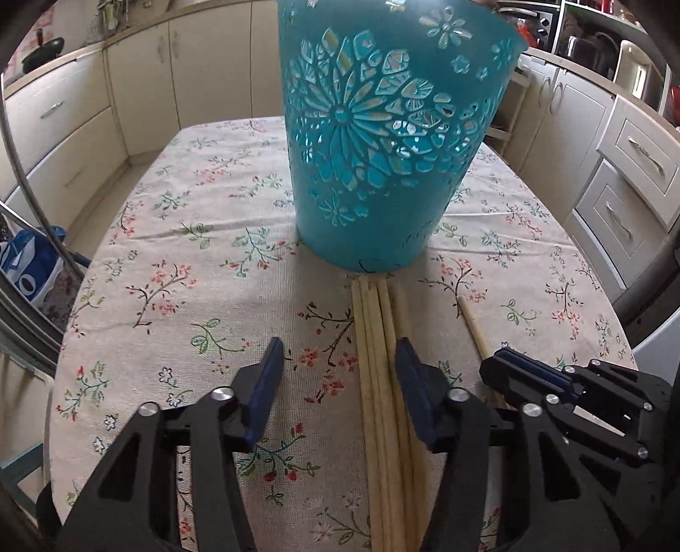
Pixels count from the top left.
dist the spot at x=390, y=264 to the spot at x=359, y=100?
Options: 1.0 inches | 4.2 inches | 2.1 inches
4.2 inches

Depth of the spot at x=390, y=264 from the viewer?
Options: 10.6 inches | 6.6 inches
6.6 inches

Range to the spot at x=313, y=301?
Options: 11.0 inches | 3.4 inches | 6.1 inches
6.1 inches

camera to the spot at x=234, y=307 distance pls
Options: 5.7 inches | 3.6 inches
5.7 inches

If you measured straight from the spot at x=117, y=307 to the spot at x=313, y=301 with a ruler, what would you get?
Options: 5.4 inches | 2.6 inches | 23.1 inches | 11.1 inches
5.4 inches

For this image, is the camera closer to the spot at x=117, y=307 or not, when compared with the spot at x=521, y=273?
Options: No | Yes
Yes

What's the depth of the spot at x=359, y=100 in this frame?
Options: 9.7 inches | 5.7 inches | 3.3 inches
3.3 inches

